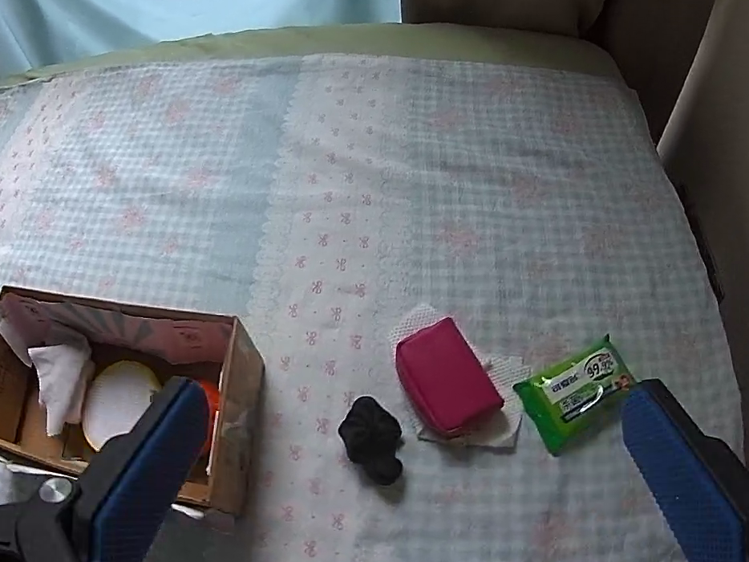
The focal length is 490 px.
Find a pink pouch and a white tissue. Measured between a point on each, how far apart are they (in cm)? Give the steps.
Pink pouch: at (448, 385), depth ≈ 43.1 cm
White tissue: at (497, 433), depth ≈ 43.6 cm
Offset across the image ≈ 6.9 cm
Depth offset = 43.6 - 43.1 = 0.5 cm
Distance = sqrt(offset across the image^2 + depth offset^2) = sqrt(6.9^2 + 0.5^2) = 6.9 cm
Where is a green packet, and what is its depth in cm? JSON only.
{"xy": [568, 397], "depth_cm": 43.2}
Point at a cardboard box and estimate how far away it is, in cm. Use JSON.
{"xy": [172, 342], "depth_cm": 43.9}
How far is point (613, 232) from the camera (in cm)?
56.3
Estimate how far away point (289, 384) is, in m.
0.475
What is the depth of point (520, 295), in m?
0.522
